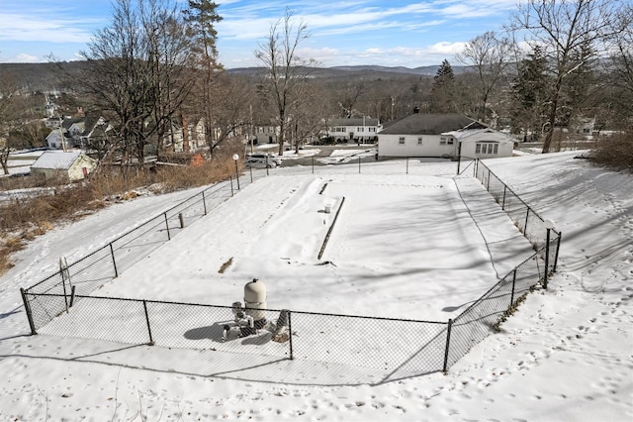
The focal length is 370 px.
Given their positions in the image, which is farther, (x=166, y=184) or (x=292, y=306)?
(x=166, y=184)

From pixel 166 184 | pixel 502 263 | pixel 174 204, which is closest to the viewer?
pixel 502 263

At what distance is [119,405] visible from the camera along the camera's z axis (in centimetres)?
632

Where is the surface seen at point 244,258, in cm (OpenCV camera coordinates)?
(-249, 163, 1302)

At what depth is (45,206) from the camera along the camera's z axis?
19375 millimetres

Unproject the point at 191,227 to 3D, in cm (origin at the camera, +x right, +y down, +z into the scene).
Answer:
(-551, 72, 1648)

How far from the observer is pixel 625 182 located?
16.7m

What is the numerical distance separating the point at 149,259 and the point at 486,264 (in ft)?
37.6

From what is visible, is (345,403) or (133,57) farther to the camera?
(133,57)

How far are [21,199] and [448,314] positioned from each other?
2270 centimetres

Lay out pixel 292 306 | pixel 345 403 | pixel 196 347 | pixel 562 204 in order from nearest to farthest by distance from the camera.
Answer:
1. pixel 345 403
2. pixel 196 347
3. pixel 292 306
4. pixel 562 204

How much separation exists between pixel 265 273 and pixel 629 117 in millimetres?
34151

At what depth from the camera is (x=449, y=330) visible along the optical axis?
6.56 m

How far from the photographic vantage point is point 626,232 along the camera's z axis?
12156mm

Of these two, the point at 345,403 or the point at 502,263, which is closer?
the point at 345,403

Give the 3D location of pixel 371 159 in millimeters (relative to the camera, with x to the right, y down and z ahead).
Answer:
(5568, -5167, 37969)

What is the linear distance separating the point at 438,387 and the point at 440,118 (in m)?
34.7

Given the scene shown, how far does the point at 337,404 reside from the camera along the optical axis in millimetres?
6129

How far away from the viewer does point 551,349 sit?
7.22 m

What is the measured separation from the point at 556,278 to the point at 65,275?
47.8ft

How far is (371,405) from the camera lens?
19.9 feet

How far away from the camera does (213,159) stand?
3022 cm

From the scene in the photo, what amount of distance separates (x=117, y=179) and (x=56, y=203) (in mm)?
5895
